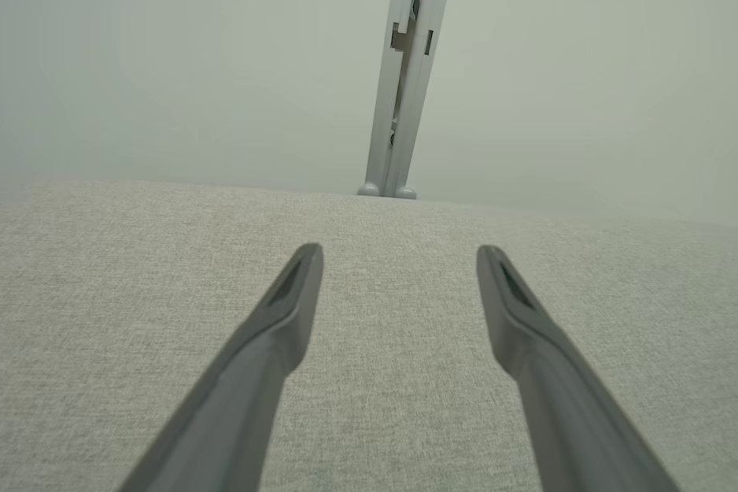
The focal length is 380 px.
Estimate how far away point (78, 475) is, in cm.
13.4
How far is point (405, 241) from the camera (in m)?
0.304
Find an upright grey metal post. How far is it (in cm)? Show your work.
Pixel: (404, 83)
Edges: (379, 75), (428, 83)
Apparent size = sqrt((428 - 379)^2 + (83 - 75)^2) = 50 px
True size ≈ 8.0 cm
Distance = focal length * true size / apparent size = 380 * 8.0 / 50 = 60.8 cm
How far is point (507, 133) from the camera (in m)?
0.692
